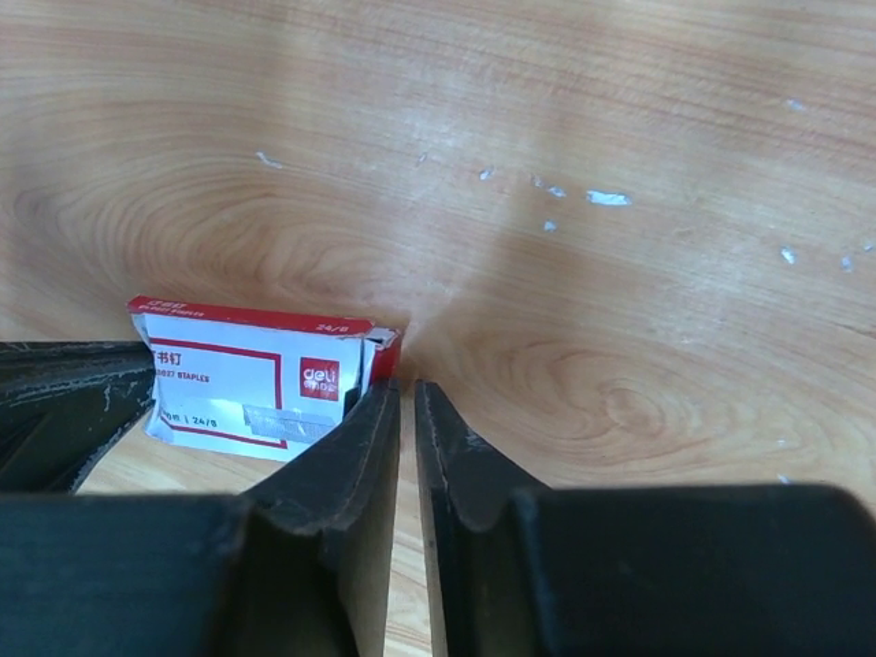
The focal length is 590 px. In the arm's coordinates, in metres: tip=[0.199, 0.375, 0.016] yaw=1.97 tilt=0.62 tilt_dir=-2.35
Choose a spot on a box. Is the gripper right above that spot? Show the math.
Box: at (267, 372)
Going straight down, the gripper lands at: (394, 389)
Gap right in the picture ≈ -0.029 m
Gap up in the picture ≈ 0.007 m
Picture right, in the arm's axes = (cos(yaw), sin(yaw)) = (cos(1.97), sin(1.97)) = (-0.389, 0.921)
Picture up, in the arm's axes = (-sin(yaw), cos(yaw)) = (-0.921, -0.389)
Move = gap right × picture right + gap up × picture up = -0.029 × (-0.389, 0.921) + 0.007 × (-0.921, -0.389) = (0.005, -0.029) m
Goal = tip + move = (0.199, 0.375) + (0.005, -0.029) = (0.204, 0.346) m
Distance to move = √(0.005² + (-0.029)²) = 0.029 m
Lined up (within 0.02 m)? 0.029 ≥ 0.02, so no
